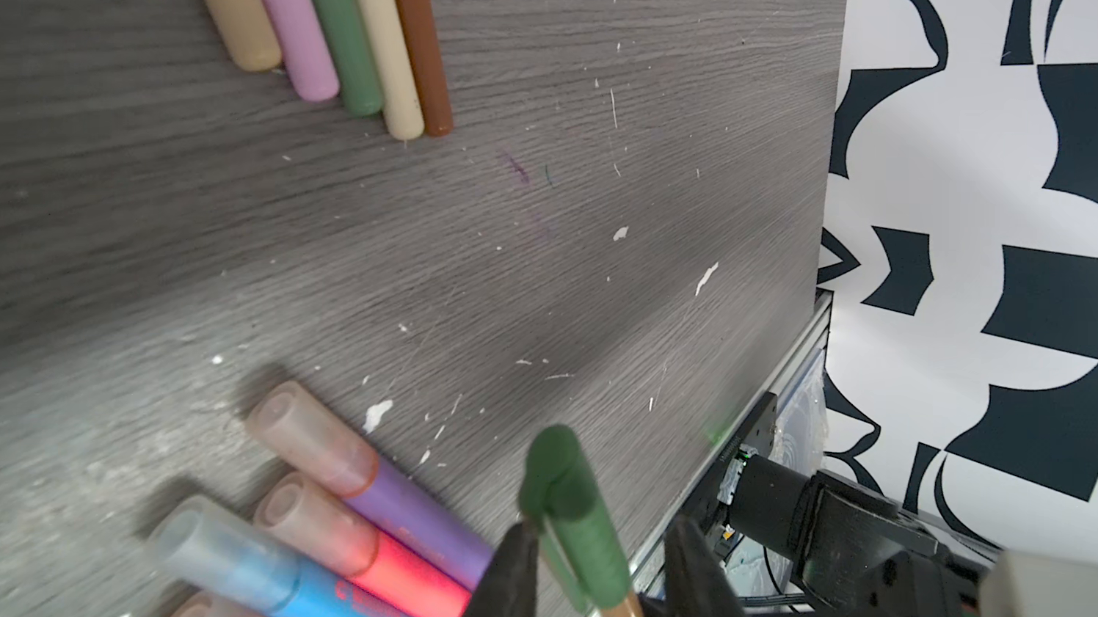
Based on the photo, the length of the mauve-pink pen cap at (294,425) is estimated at 0.037 metres.
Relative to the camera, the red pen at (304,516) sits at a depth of 0.135 metres.
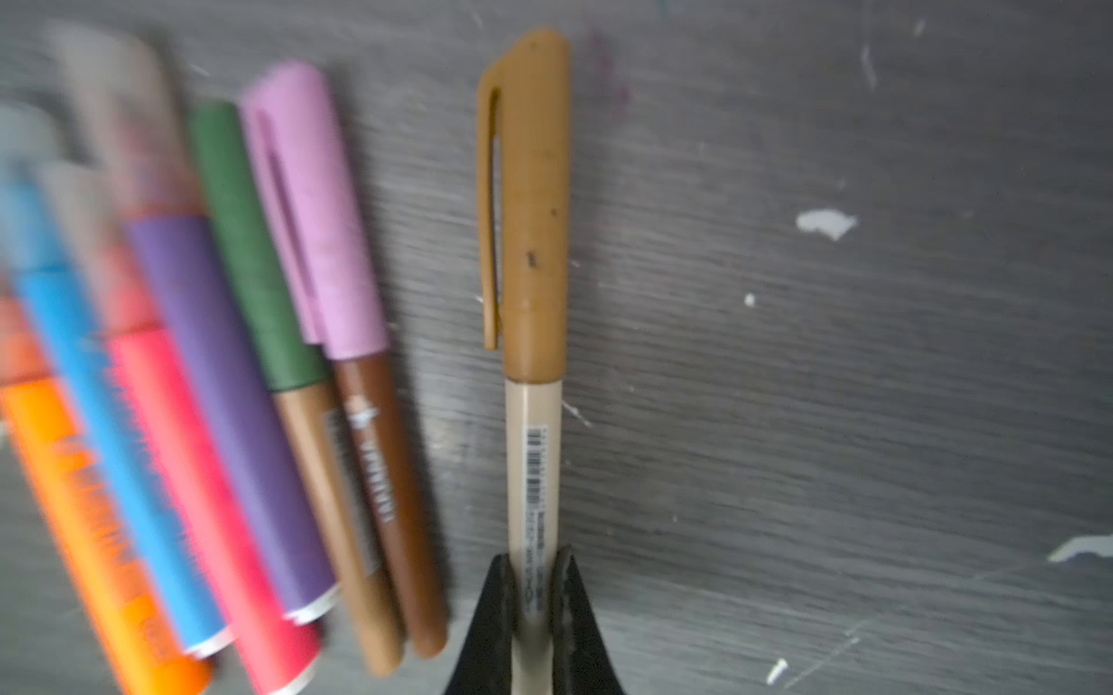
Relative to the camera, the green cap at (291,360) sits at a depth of 0.091 metres.
